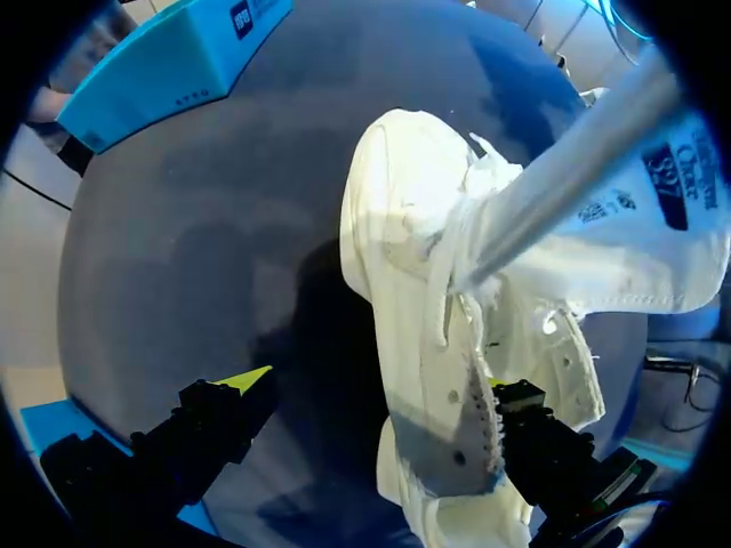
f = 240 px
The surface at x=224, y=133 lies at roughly seven inches from the camera.
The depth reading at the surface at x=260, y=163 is seven inches.
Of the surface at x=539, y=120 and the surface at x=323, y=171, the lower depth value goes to the surface at x=323, y=171.
